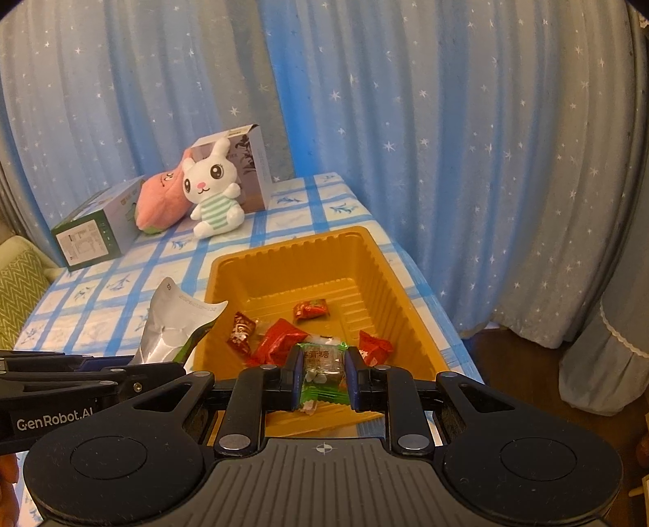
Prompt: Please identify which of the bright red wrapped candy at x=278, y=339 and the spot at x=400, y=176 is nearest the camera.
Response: The bright red wrapped candy at x=278, y=339.

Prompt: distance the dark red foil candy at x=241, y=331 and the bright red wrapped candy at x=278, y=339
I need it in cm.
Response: About 4.7 cm.

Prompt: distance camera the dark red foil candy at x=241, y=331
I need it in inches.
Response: About 13.1 in.

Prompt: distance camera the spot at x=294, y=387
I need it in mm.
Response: About 91 mm.

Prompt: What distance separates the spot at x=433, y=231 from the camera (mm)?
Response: About 855 mm.

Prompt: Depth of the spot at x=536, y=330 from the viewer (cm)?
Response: About 103.8 cm.

